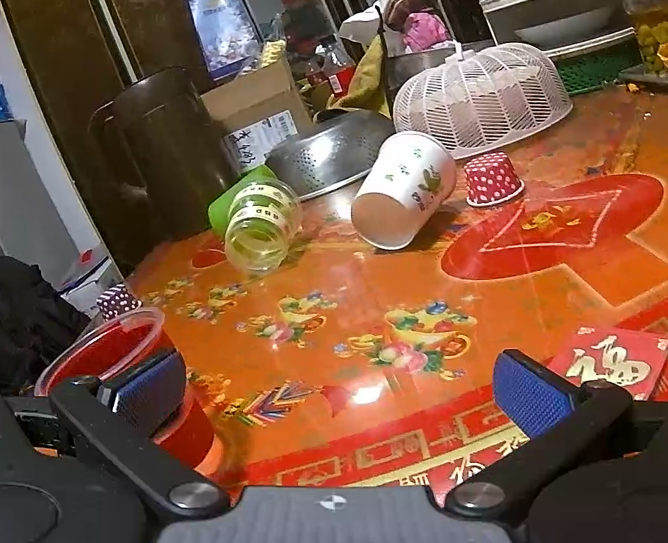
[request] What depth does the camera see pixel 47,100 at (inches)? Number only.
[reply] 46.5
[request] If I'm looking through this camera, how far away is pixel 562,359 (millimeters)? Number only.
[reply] 193
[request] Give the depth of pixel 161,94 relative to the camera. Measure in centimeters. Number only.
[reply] 66.3
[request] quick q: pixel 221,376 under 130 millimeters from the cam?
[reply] no
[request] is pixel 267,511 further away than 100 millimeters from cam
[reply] no
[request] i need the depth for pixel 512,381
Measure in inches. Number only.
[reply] 4.7
